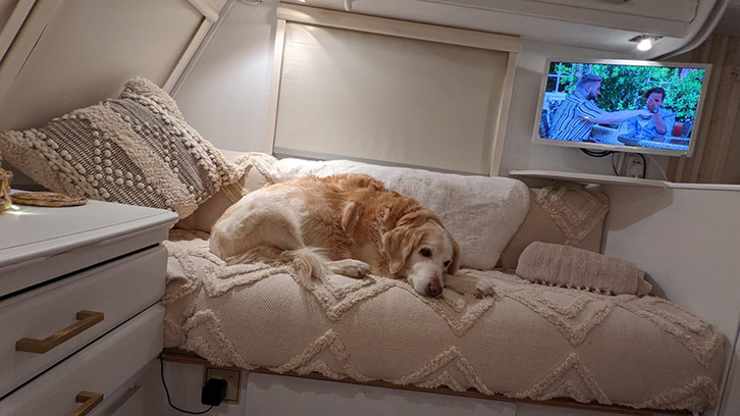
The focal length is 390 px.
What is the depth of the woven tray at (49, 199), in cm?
109.1
